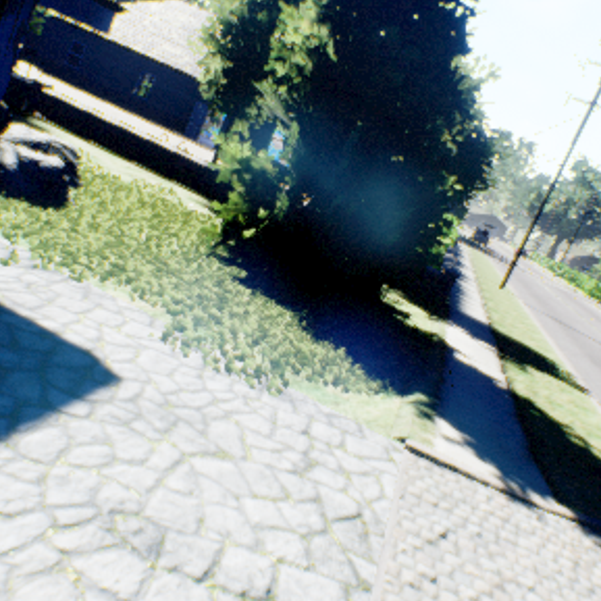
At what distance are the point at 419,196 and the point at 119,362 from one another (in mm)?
6648

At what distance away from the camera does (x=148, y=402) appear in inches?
216

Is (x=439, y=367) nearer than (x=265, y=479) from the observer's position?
No

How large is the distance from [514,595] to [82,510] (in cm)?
317

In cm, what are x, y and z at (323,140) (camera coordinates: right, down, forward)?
(43, -301, 1222)

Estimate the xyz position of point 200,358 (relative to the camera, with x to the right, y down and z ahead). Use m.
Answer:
(-1.02, 0.58, 6.86)

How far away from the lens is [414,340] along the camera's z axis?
38.9 feet

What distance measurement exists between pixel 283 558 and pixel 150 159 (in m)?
16.0

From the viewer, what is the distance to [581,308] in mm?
44159

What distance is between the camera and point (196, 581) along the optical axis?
3.76 m

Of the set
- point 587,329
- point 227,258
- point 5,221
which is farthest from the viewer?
point 587,329

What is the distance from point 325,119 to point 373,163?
128 cm

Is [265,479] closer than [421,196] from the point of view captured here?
Yes

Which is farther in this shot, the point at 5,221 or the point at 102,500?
the point at 5,221

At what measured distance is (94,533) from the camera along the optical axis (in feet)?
12.4

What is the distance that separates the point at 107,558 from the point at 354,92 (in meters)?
9.17

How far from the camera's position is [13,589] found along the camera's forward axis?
10.4 ft

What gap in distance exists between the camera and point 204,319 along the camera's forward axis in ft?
26.0

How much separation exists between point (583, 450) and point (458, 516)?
446 cm

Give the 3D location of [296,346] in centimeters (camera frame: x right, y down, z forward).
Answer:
(-5, 55, 844)

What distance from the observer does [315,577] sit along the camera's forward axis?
426 centimetres

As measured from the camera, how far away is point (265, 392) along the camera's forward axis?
6.76m

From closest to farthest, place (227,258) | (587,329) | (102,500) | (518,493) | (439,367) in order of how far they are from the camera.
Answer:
(102,500)
(518,493)
(439,367)
(227,258)
(587,329)
